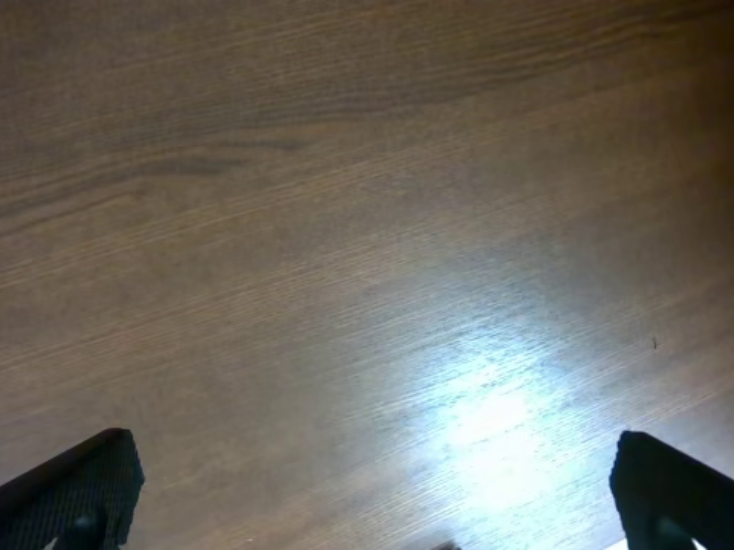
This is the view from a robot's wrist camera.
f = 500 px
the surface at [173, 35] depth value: 0.28 m
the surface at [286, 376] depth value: 0.33 m
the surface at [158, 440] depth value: 0.31 m
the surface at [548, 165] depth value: 0.34 m
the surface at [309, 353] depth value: 0.33 m
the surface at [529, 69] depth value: 0.33 m
